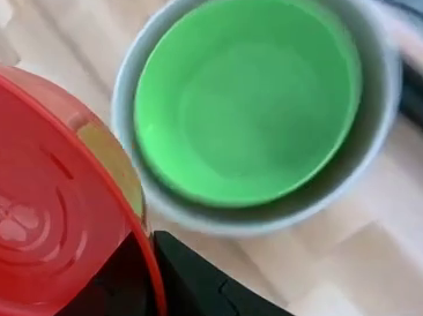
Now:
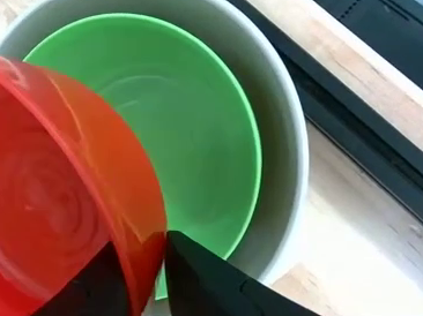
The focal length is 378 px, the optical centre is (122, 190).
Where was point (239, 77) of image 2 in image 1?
[349, 40]
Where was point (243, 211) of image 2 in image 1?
[343, 135]
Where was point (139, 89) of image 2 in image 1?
[254, 65]
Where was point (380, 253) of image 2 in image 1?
out of view
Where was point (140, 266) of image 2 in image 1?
on the gripper
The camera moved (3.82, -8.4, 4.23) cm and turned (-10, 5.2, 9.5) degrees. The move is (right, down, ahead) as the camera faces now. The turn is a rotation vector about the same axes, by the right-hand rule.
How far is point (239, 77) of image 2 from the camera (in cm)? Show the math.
In image 1: (349, 40)
Lens distortion: small
With the camera's turn undone = (349, 40) rotated by (10, -5.2, -9.5) degrees = (290, -69)
Parallax in y = -69 - 77 = -146 px
Pixels from centre = -69 - 190 = -259 px
Depth = (focal length * move down - pixels from centre * move ahead) / parallax = (378 * (-8.4) - (-259) * 4.23) / (-146) = (-3175.2 - (-1095.57)) / (-146) = -2079.63 / (-146) = 14.2 cm
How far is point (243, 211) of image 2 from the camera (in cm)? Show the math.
In image 1: (343, 135)
Lens distortion: small
With the camera's turn undone = (343, 135) rotated by (10, -5.2, -9.5) degrees = (291, 36)
Parallax in y = 36 - 211 = -175 px
Pixels from centre = 36 - 190 = -154 px
Depth = (focal length * move down - pixels from centre * move ahead) / parallax = (378 * (-8.4) - (-154) * 4.23) / (-175) = (-3175.2 - (-651.42)) / (-175) = -2523.78 / (-175) = 14.4 cm
